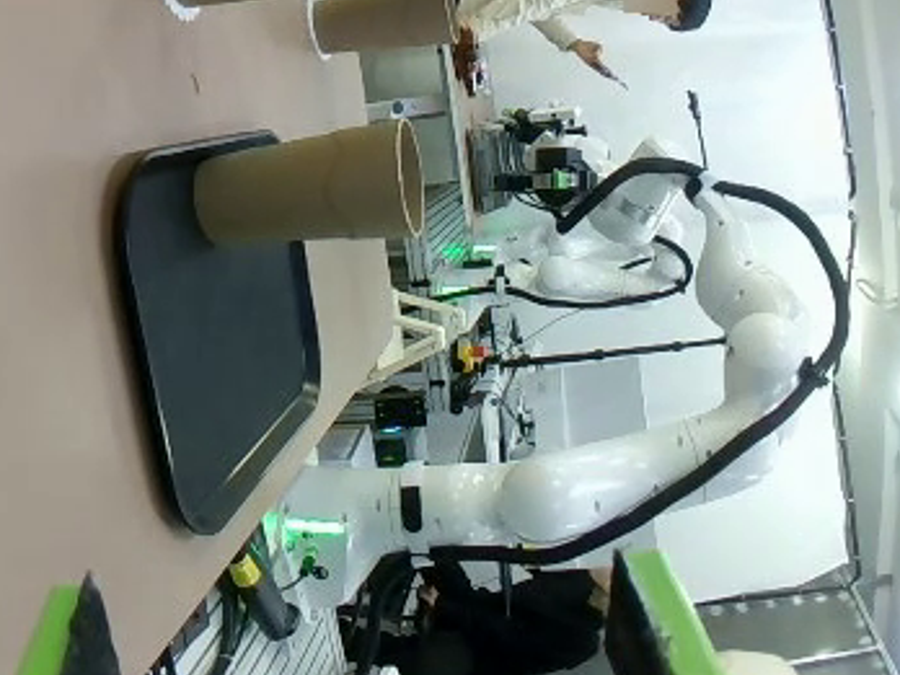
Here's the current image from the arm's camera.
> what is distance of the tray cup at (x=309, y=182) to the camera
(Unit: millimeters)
Somewhere near 645 millimeters.
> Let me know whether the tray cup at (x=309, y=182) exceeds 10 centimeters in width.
no
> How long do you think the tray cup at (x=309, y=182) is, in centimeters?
I'd guess 16.7 centimeters.
